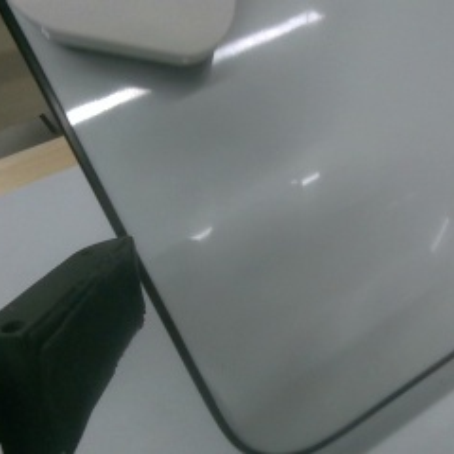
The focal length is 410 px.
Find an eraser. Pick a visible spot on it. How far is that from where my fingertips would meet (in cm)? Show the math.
Where the fingertips would meet: at (319, 254), depth ≈ 11.4 cm
Eraser: at (133, 23), depth ≈ 12.7 cm
Forward = object depth - fingertip depth = 12.7 - 11.4 = 1.3 cm
Right of the fingertips ≈ -5.6 cm
Down from the fingertips ≈ -7.1 cm
Total distance = sqrt(forward^2 + right^2 + down^2) = sqrt(1.3^2 + (-5.6)^2 + (-7.1)^2) = 9.1 cm
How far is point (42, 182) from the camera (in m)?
0.322
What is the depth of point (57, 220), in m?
0.292
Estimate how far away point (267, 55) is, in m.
0.143
